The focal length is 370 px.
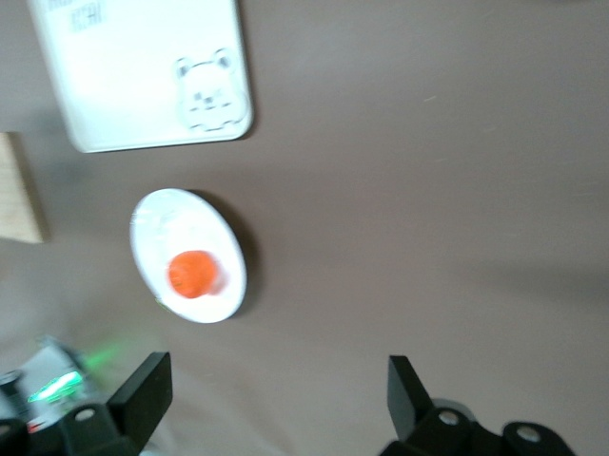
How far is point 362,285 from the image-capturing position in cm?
48.1

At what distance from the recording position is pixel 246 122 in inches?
18.73

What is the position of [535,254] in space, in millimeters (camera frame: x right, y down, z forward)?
(234, 25, 375)

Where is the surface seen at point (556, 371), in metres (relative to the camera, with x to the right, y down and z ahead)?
(0.275, 0.158, 0.403)

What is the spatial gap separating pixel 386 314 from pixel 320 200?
0.562ft

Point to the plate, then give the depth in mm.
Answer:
(171,220), 595 mm

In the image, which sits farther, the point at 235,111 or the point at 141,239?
the point at 141,239

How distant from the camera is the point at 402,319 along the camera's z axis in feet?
1.541

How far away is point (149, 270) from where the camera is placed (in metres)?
0.635

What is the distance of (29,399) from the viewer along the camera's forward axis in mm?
847

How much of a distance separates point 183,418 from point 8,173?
0.642 metres

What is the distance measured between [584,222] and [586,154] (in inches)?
2.56

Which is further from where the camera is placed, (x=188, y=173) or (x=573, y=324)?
(x=188, y=173)

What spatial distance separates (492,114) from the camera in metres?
0.353

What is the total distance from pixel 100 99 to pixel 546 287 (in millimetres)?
672

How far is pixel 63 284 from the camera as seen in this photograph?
849 mm

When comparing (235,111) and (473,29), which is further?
(235,111)

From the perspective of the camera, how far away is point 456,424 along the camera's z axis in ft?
0.329
